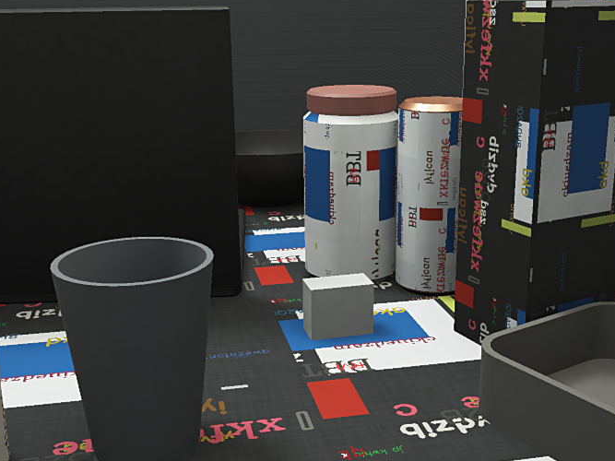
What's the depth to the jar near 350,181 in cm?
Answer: 57.3
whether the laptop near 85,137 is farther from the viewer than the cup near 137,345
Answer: Yes
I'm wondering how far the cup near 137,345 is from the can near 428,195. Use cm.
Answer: 27.0
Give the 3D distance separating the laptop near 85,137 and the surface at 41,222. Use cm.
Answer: 6.8
